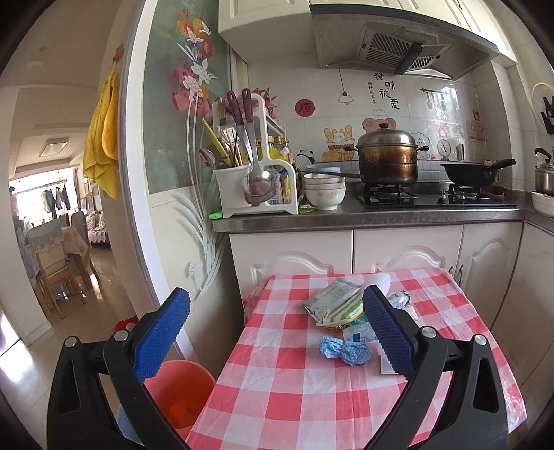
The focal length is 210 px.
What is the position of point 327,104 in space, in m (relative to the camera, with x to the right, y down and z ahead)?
(0.260, -0.657, 0.960)

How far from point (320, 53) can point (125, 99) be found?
87.8cm

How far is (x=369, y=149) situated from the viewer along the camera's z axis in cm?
70.6

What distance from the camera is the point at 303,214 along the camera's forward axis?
0.610 metres

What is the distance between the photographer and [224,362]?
763mm

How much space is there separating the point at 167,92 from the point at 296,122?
2.361 ft

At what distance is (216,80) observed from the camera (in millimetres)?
731

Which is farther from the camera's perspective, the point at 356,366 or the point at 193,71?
the point at 193,71

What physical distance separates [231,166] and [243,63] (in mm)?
862

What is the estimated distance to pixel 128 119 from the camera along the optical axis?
1.100 feet

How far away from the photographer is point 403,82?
0.815 m

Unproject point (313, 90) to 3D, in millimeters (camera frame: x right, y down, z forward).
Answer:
(188, -740, 951)

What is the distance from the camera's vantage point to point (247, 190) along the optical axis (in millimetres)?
574

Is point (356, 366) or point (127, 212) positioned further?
point (127, 212)

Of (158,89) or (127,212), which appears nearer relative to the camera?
(127,212)

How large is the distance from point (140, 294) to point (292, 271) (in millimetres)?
481

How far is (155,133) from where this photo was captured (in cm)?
46.2

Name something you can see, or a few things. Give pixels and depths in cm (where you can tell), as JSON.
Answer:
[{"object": "orange bucket", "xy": [180, 395], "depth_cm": 42.4}, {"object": "frosted glass panel", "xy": [173, 114]}, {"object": "glossy pale floor", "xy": [87, 312]}, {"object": "checked table", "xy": [312, 398], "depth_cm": 26.6}, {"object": "crumpled blue wrapper", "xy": [345, 350], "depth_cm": 32.5}]
